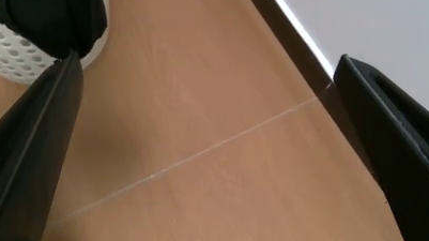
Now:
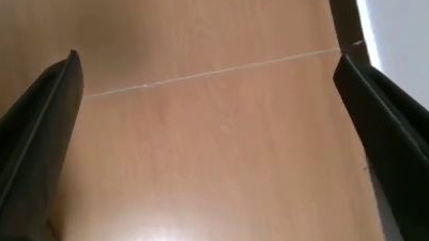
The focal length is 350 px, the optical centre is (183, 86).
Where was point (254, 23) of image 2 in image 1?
[234, 96]
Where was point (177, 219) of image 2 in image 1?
out of view
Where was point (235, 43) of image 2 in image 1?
[224, 117]
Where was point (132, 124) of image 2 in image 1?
[147, 217]
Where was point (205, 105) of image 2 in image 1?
[213, 180]
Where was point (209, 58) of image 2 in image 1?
[204, 136]
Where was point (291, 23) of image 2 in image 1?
[267, 87]
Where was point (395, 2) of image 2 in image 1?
[342, 42]
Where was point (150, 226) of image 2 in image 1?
out of view
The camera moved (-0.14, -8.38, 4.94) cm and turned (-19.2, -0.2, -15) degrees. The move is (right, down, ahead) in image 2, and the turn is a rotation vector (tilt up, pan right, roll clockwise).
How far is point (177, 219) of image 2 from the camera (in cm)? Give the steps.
In image 1: out of view, so can't triangulate
Depth ≈ 70.2 cm
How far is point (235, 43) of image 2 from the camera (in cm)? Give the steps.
In image 1: (224, 117)
Lens distortion: small
Without the rotation = (224, 117) rotated by (19.2, 0.2, 15) degrees = (232, 9)
Parallax in y = 9 − 43 = -34 px
Pixels from centre = 9 − 86 = -77 px
Depth = (focal length × move down − pixels from centre × move ahead) / parallax = (350 × (-8.38) − (-77) × 4.94) / (-34) = (-2933 − (-380.38)) / (-34) = -2552.62 / (-34) = 75.1 cm
